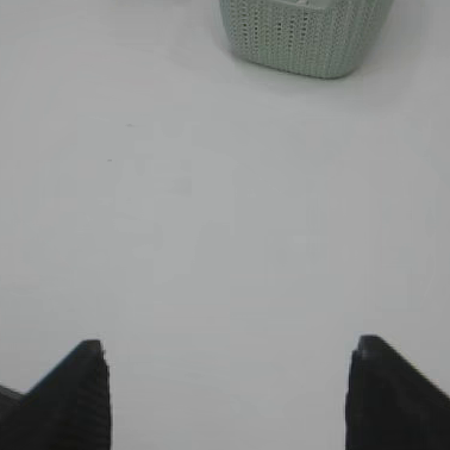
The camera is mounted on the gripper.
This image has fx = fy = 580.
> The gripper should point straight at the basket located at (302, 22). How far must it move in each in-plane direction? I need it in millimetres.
70 millimeters to the right, 32 millimeters up
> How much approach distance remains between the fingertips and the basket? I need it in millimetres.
406 millimeters
